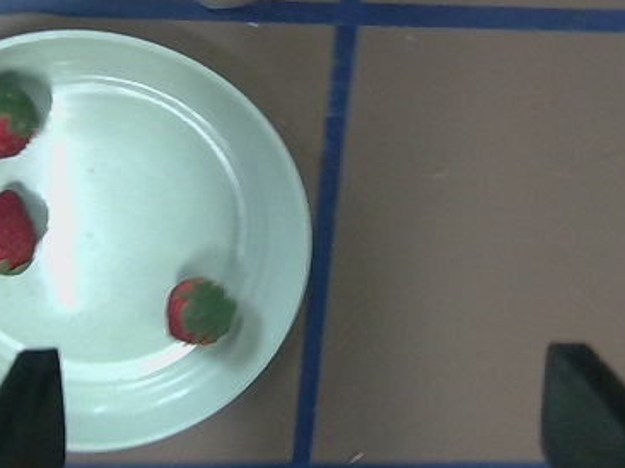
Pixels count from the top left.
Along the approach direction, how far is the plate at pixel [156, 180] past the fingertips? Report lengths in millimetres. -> approximately 197mm
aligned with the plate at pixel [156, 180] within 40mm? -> nope
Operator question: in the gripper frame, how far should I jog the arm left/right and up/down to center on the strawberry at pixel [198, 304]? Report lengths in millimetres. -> left 35mm; down 58mm
